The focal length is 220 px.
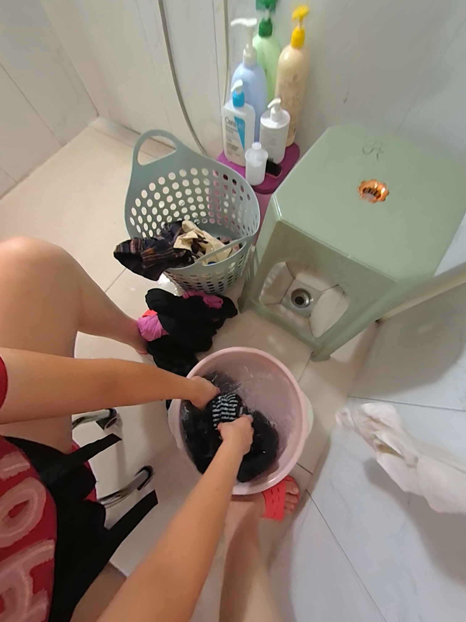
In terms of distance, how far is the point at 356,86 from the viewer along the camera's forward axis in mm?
583

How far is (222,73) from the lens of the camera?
0.81 meters

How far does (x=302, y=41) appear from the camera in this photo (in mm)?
525

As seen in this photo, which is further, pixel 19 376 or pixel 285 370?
pixel 285 370

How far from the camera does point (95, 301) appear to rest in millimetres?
496

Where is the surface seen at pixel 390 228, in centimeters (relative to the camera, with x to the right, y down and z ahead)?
(38.9, -20.3, 53.5)

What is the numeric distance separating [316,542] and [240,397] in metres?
0.36

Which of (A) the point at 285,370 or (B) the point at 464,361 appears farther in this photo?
(A) the point at 285,370

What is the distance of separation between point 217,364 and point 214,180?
2.029 feet

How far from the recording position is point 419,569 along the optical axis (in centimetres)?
29.0

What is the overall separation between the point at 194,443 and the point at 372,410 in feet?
1.53

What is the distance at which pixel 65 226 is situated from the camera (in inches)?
45.73

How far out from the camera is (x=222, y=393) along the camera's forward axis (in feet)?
2.17

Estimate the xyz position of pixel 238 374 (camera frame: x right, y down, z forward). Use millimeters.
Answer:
(16, 199, 682)

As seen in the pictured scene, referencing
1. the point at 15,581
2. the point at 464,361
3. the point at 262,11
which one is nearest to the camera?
the point at 15,581

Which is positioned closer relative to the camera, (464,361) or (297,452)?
(464,361)

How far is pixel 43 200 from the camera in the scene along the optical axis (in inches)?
44.63

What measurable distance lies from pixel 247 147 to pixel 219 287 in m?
0.43

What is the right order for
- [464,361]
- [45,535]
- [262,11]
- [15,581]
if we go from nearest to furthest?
[15,581] → [45,535] → [464,361] → [262,11]

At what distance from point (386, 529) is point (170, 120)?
5.999 feet

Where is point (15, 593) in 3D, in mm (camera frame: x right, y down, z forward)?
(-183, 238, 182)

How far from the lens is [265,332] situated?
0.81m

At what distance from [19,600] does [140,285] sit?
84.9cm
